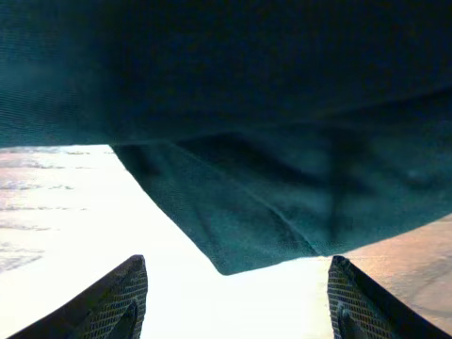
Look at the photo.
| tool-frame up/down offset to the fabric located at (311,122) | Up 4.2 centimetres |
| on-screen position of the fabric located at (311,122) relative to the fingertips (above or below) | Above |
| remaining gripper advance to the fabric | 2.7 centimetres |
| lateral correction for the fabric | Right |
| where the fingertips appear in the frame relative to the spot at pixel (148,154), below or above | Below |
